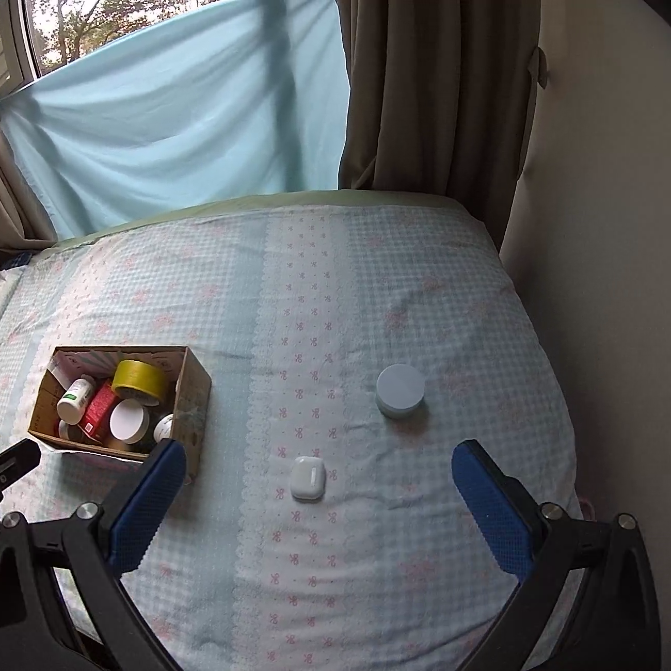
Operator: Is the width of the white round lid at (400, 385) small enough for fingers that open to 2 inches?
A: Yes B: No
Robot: B
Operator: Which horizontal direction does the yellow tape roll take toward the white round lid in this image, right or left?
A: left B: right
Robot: B
